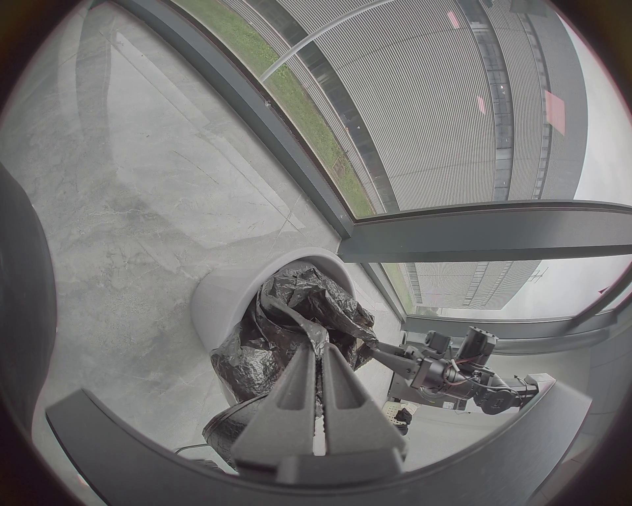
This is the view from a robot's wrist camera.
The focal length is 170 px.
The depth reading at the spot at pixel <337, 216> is 22.7 inches.
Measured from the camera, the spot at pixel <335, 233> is 25.9 inches away.
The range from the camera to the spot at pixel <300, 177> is 18.3 inches.
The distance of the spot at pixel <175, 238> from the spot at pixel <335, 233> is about 20.6 inches.
